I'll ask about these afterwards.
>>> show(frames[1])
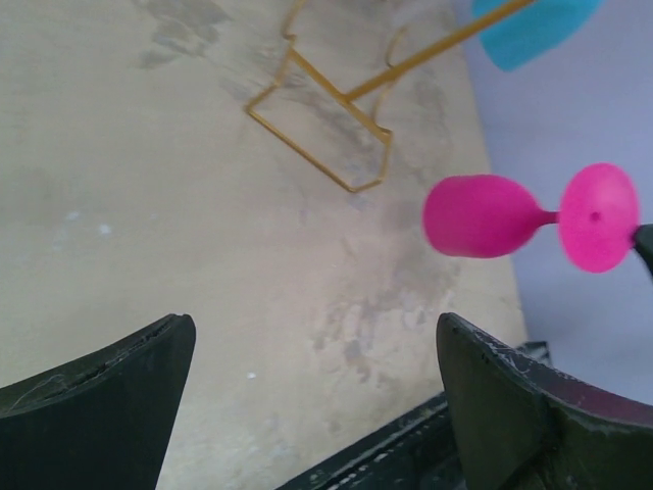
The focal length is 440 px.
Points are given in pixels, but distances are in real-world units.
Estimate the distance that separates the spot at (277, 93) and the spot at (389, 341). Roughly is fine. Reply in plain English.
Looks like 0.30 metres.

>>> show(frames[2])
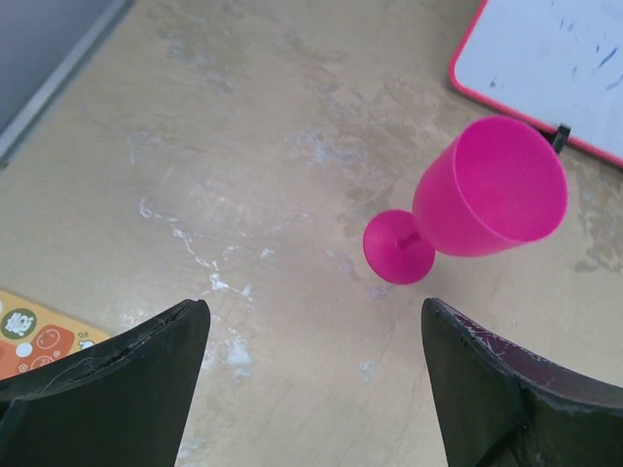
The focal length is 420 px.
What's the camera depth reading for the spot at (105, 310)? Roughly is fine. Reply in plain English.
Around 0.33 metres.

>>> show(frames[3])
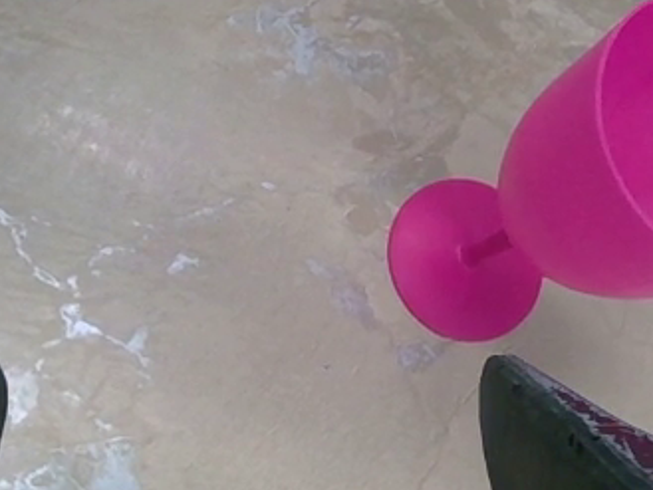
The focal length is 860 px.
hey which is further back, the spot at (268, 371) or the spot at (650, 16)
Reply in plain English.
The spot at (268, 371), I'd say.

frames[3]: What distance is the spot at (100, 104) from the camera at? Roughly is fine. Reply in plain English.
Roughly 0.36 metres.

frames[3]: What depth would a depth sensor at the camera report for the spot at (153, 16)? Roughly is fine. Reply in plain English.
Roughly 0.38 metres.

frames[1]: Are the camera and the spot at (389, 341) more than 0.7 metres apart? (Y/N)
N

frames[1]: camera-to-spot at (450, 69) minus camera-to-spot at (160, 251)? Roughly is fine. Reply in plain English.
0.38 metres more distance.

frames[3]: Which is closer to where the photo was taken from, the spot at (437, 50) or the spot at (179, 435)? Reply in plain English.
That would be the spot at (179, 435).

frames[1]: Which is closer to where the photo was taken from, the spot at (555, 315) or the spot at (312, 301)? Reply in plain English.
The spot at (312, 301), it seems.

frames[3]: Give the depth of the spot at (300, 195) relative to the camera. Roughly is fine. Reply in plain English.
Estimated at 0.37 metres.

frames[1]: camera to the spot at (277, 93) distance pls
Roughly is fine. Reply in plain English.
That's 0.45 metres.

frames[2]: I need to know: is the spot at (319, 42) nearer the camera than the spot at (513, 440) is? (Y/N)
N

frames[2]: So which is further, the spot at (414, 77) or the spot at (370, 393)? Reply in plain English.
The spot at (414, 77) is the more distant one.

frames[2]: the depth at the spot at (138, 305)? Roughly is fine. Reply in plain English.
Around 0.34 metres.

